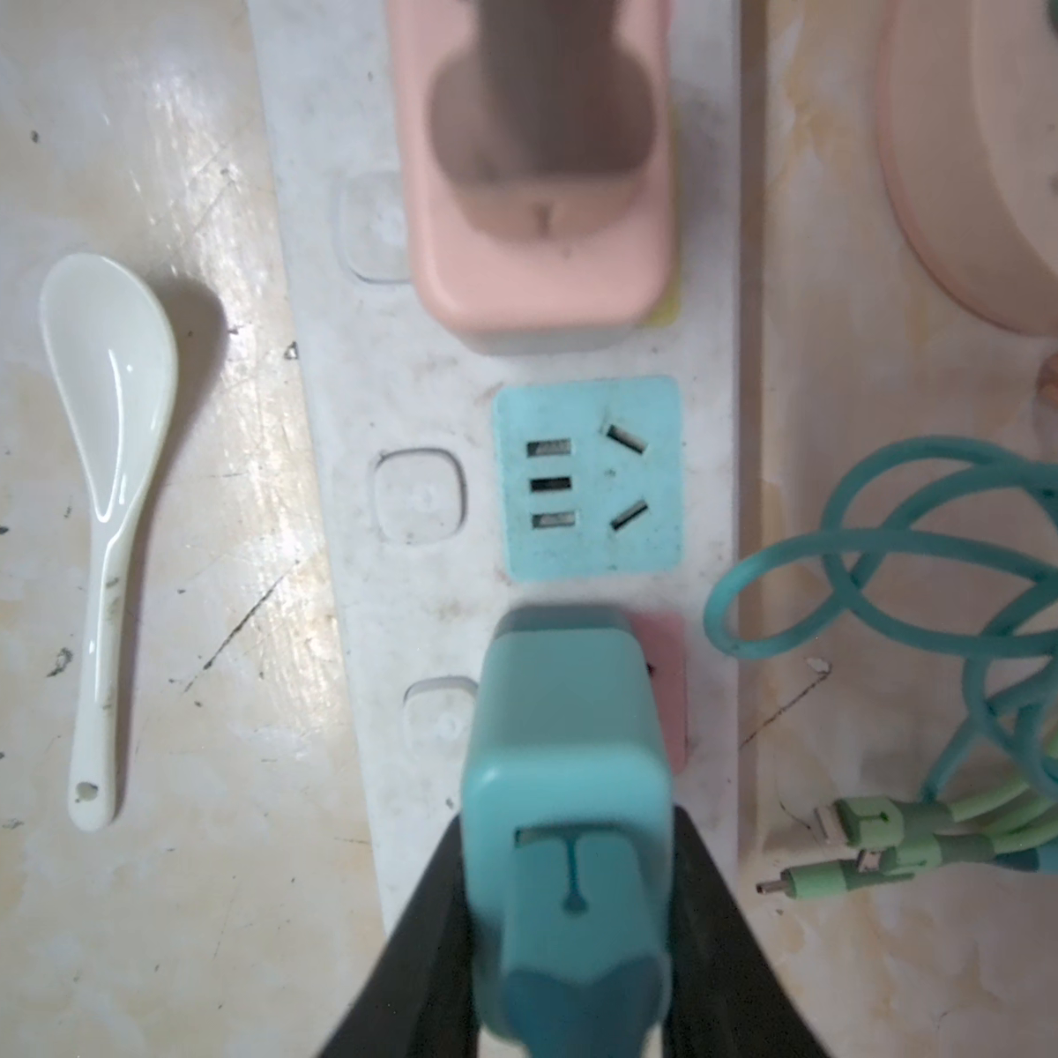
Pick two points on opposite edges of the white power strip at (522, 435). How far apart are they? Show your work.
Real span ≈ 7.6 cm
Opposite edges: (318, 464), (736, 405)
Apparent span = √((736 − 318)² + (464 − 405)²) = 422 px
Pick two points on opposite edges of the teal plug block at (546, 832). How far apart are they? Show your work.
Real span ≈ 2.6 cm
Opposite edges: (463, 834), (672, 829)
Apparent span = √((672 − 463)² + (834 − 829)²) = 209 px
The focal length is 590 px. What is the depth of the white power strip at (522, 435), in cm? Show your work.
Distance = focal length × real span / apparent span = 590 × 7.6 / 422 = 10.6 cm
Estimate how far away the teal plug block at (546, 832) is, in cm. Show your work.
Distance = focal length × real span / apparent span = 590 × 2.6 / 209 = 7.3 cm
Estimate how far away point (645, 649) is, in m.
0.12
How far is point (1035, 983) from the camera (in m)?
0.18
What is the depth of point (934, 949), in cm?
17.7
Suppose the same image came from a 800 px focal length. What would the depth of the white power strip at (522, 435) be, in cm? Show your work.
Distance = focal length × real span / apparent span = 800 × 7.6 / 422 = 14.4 cm
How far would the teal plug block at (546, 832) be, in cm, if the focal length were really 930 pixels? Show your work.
Distance = focal length × real span / apparent span = 930 × 2.6 / 209 = 11.6 cm
